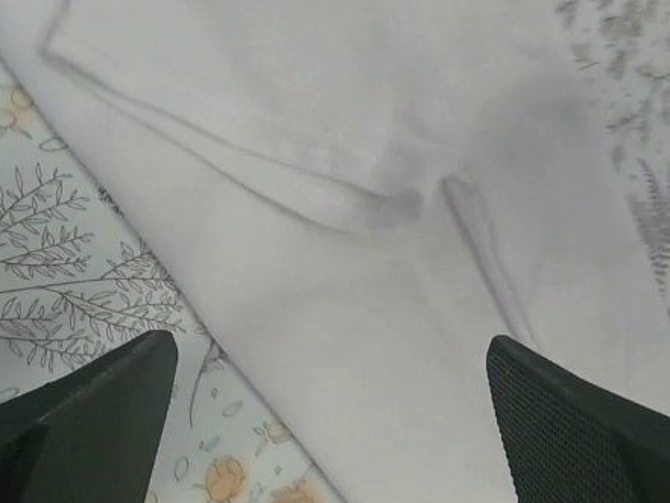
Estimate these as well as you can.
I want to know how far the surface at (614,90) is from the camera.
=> It's roughly 33.7cm from the lens.
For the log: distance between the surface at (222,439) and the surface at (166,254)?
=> They're about 8.1cm apart.
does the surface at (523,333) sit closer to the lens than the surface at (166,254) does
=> no
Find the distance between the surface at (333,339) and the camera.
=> Roughly 26.6cm.
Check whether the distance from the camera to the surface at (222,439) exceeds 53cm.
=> no
